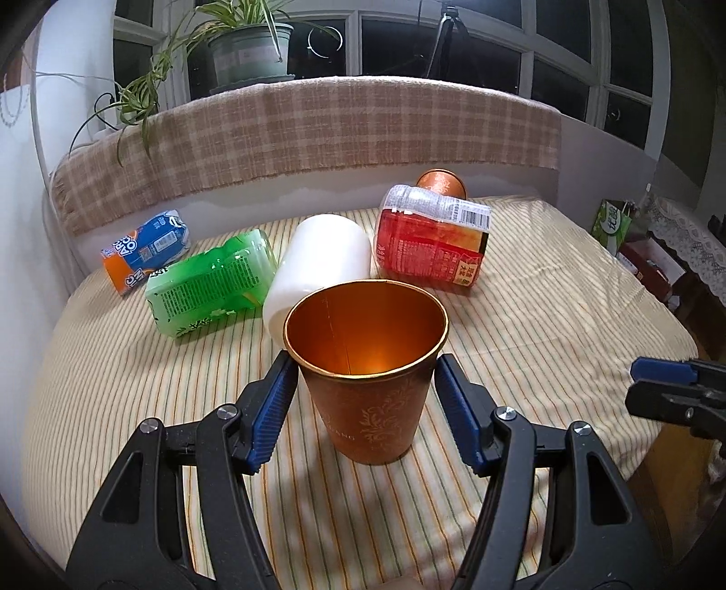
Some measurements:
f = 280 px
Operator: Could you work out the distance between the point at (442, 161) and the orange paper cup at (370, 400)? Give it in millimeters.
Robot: roughly 398 millimeters
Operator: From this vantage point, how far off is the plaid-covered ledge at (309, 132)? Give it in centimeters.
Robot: roughly 32.1 centimeters
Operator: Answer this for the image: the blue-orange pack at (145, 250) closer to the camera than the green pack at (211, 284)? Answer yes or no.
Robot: no
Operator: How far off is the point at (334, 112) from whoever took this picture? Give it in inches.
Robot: roughly 12.3 inches
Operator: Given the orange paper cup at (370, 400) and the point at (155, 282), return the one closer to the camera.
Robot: the orange paper cup at (370, 400)
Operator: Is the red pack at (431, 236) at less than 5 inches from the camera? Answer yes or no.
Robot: no
